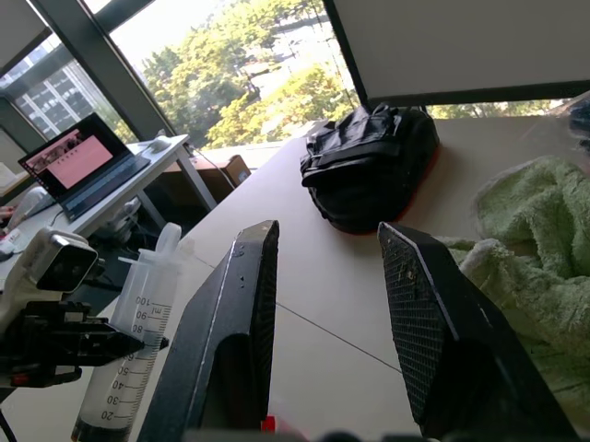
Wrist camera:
I need the actual distance from the syringe near 117,384 to the laptop near 80,166, not the on-screen one. Use millimetres. No need to be exact.

985 mm

I need the width of the laptop near 80,166. Use millimetres. No need to be exact.

247 mm

